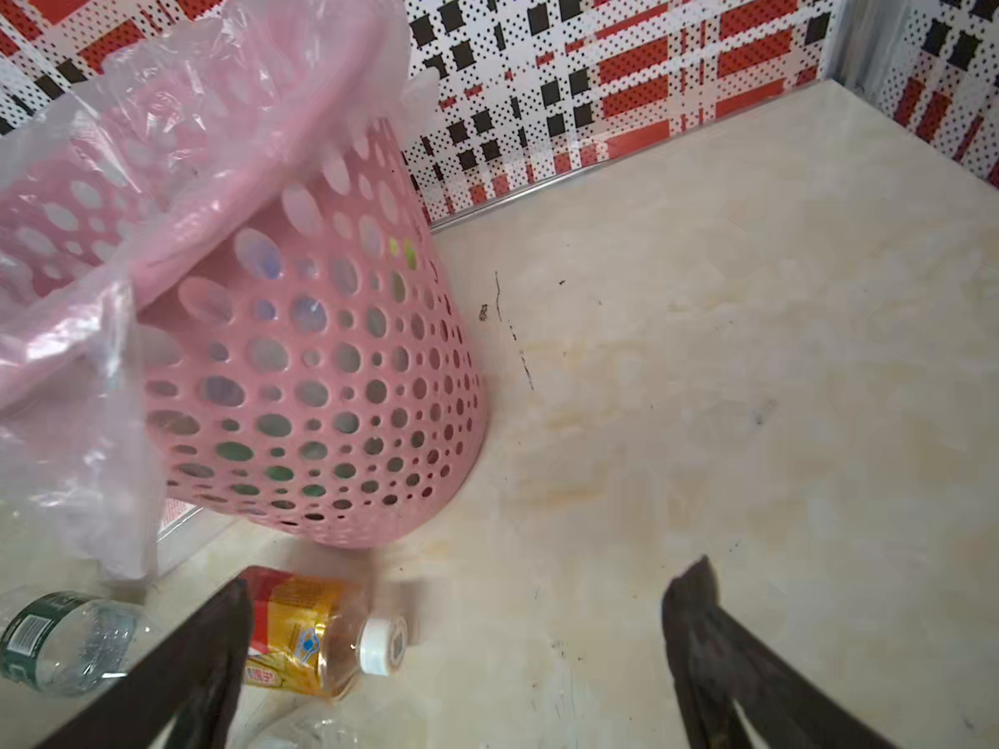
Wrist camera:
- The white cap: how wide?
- about 2.9 centimeters
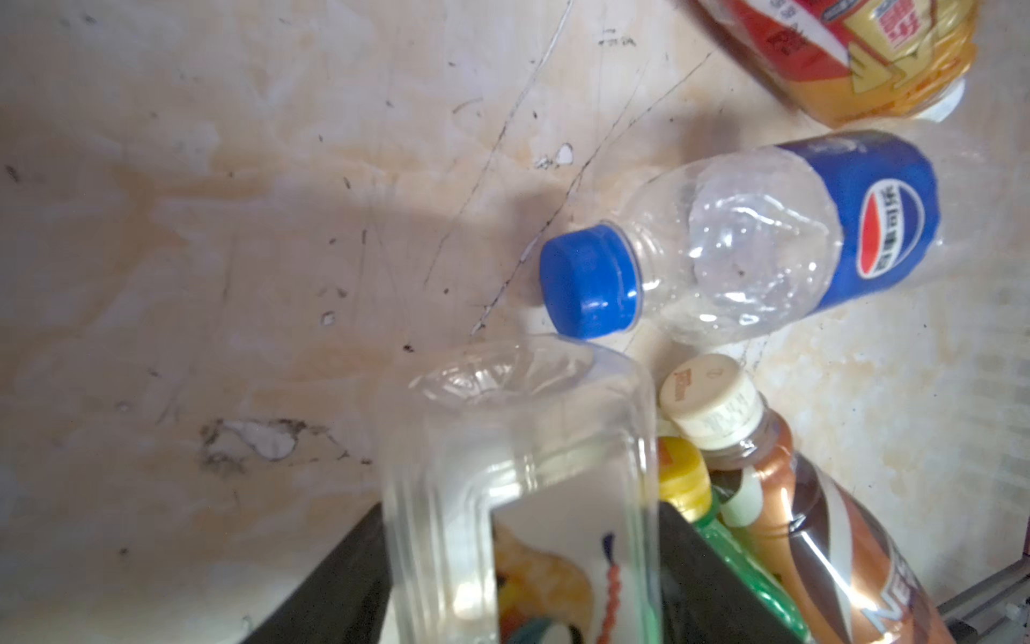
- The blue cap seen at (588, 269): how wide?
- about 2.7 centimeters
